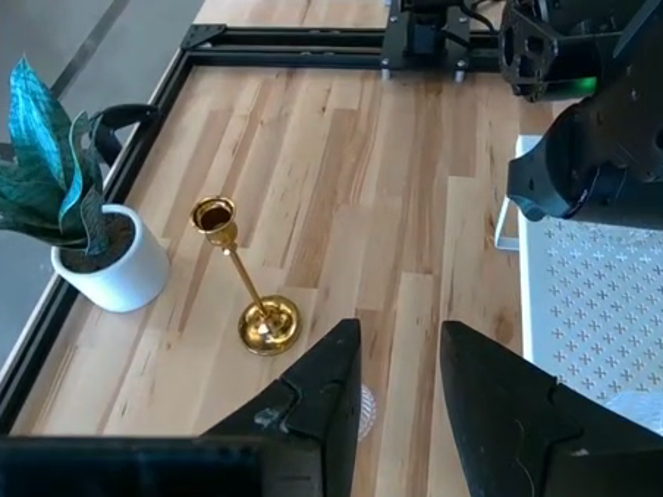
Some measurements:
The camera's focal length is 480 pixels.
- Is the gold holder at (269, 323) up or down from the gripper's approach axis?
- It's down.
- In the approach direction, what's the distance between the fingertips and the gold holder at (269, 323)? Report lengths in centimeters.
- 34.6 centimeters in the pointing direction.
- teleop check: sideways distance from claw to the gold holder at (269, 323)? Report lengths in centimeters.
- Should be 10.3 centimeters to the left.
